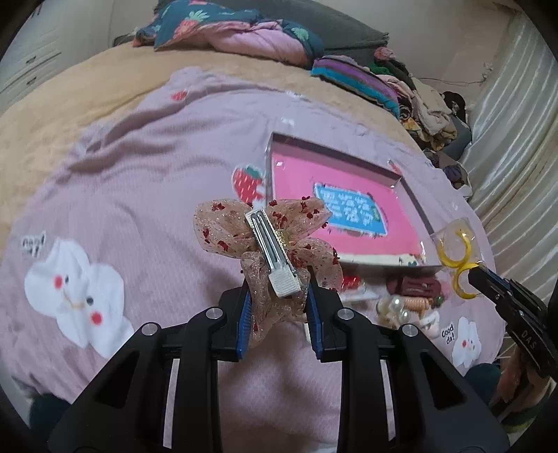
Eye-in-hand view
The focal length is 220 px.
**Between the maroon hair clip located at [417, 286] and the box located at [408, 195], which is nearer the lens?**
The maroon hair clip.

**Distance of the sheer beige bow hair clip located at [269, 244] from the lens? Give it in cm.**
10.2 cm.

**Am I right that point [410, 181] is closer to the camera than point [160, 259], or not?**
No.

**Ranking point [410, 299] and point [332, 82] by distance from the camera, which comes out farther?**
Point [332, 82].

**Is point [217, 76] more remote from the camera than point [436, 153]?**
No.

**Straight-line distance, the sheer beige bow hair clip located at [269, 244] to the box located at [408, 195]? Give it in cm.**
40.6 cm.

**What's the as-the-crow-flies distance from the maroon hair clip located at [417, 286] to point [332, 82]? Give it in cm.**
113.1 cm.

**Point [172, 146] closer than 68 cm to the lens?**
Yes.

